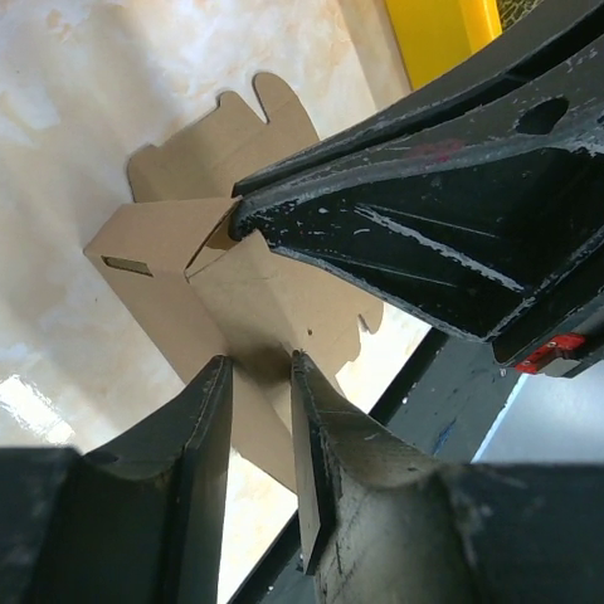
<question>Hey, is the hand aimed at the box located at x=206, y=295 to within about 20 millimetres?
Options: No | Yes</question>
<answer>No</answer>
